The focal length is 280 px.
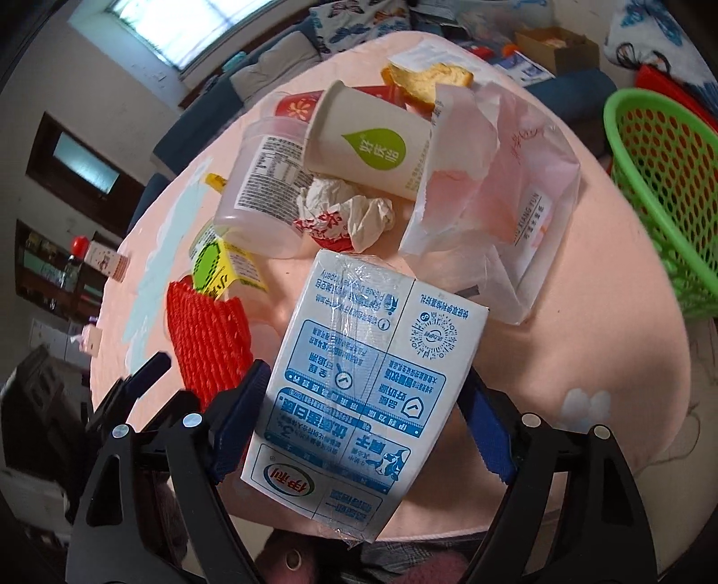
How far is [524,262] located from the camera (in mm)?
133

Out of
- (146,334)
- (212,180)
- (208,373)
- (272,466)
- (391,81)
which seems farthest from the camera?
(146,334)

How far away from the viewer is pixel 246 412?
3.25 inches

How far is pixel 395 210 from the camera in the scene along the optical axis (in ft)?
0.64

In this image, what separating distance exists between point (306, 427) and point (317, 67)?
0.62 m

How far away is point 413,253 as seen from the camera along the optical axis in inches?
4.07

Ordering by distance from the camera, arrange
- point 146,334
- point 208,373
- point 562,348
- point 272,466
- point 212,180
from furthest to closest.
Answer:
point 146,334 → point 212,180 → point 208,373 → point 562,348 → point 272,466

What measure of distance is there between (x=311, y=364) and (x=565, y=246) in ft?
0.50

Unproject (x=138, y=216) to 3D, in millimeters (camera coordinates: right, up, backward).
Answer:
(-1548, 506, -1403)

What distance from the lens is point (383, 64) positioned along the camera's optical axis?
32.1cm

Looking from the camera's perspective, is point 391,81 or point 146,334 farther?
point 146,334

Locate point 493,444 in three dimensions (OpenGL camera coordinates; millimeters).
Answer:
(41, -49, -70)

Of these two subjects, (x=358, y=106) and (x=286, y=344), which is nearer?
(x=286, y=344)

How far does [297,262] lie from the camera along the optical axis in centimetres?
22.1

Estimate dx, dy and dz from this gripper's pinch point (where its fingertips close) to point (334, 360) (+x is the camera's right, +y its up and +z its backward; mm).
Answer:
(-10, 13, 39)

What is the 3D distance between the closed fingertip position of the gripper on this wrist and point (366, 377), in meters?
0.04

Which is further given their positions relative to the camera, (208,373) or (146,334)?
(146,334)

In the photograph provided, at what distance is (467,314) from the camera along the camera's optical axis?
0.09 meters

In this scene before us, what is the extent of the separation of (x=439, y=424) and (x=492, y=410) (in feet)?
0.06

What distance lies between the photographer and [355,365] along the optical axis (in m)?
0.09

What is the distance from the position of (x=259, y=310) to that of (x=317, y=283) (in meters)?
0.12

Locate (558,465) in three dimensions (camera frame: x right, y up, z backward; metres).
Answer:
(0.057, -0.051, -0.053)

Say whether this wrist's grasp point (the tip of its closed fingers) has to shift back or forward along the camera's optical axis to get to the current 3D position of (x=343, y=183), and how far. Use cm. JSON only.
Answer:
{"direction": "forward", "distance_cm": 3.3}

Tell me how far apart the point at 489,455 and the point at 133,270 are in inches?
29.55

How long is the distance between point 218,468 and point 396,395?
0.06 metres

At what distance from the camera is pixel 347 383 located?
0.09 metres

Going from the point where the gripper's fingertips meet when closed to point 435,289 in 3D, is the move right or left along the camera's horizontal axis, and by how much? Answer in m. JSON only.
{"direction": "right", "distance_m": 0.023}
